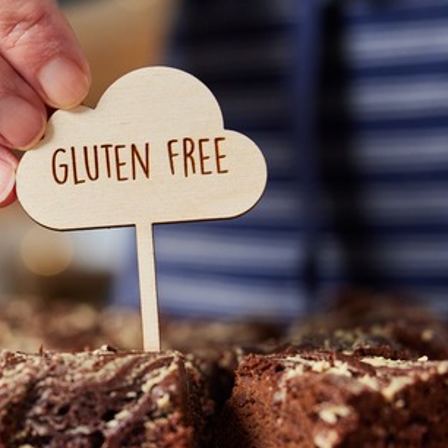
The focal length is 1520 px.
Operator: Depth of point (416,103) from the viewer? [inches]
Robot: ~24.8 inches
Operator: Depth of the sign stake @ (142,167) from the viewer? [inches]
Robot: ~16.4 inches
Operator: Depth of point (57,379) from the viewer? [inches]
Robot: ~15.5 inches
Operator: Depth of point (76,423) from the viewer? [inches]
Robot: ~15.5 inches
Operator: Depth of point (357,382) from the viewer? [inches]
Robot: ~14.8 inches
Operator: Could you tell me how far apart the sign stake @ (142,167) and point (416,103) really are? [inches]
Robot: ~9.8 inches
